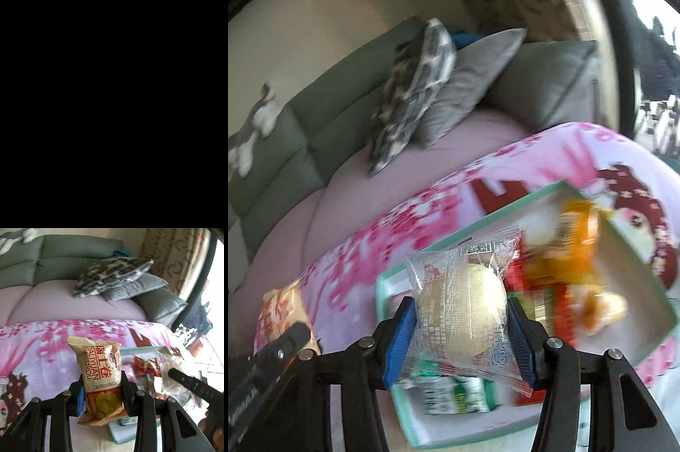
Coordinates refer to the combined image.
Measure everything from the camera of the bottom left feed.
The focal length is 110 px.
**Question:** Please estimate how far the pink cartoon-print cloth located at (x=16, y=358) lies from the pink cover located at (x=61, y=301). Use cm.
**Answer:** 32.0 centimeters.

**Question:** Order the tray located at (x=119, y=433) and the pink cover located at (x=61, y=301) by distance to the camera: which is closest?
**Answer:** The tray.

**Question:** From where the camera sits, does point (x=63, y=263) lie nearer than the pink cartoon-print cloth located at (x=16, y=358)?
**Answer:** No.

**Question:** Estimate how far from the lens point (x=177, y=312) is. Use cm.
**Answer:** 56.4 centimeters.

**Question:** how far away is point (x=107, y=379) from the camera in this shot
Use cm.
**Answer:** 9.2 centimeters.

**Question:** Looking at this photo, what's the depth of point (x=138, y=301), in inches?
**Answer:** 24.4 inches.

